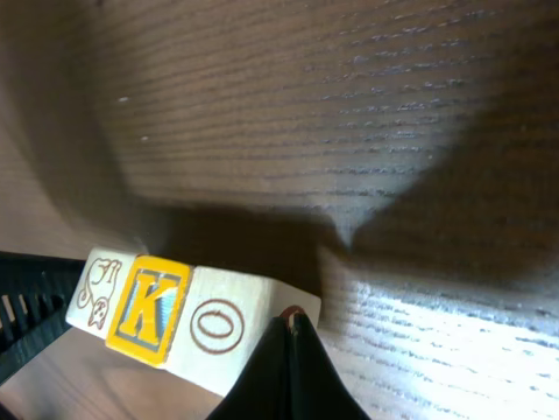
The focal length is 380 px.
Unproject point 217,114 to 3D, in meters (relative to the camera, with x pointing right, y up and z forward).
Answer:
(-0.020, 0.031, 0.123)

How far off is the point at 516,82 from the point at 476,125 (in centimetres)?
1.1

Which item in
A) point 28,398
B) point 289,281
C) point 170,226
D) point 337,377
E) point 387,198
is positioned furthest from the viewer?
point 28,398

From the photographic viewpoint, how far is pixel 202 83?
12.3cm

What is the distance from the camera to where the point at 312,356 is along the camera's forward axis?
0.072 metres

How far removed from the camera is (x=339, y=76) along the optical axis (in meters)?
0.094

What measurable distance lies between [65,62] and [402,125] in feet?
0.510

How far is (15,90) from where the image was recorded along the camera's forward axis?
207 millimetres

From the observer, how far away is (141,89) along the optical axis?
14.2cm

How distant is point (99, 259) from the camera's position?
138mm

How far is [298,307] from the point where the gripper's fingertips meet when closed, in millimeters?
16

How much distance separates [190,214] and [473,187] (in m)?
0.100

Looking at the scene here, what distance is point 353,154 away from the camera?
0.098 m

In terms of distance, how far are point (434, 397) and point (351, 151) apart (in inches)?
2.86

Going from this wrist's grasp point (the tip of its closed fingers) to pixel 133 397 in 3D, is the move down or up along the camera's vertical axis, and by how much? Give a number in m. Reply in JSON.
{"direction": "down", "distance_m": 0.083}

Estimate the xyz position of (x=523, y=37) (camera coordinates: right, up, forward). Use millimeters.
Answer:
(46, 32, 71)

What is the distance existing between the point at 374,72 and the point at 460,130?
2.4 centimetres

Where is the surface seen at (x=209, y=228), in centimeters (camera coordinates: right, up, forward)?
(-2.7, -0.7, 14.3)

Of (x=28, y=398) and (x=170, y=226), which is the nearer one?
(x=170, y=226)

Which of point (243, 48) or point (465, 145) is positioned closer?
point (465, 145)

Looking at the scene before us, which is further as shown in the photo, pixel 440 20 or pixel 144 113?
pixel 144 113

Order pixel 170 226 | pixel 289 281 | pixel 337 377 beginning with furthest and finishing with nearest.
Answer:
pixel 170 226 → pixel 289 281 → pixel 337 377

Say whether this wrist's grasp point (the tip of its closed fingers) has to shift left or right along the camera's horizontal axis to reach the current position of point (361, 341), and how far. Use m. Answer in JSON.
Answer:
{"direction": "right", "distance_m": 0.025}

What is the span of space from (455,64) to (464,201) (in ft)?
0.098

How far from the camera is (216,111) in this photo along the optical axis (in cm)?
12.3

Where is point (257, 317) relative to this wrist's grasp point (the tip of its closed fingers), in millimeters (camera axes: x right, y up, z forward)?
(-5, 7, 3)

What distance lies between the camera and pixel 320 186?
10.7cm
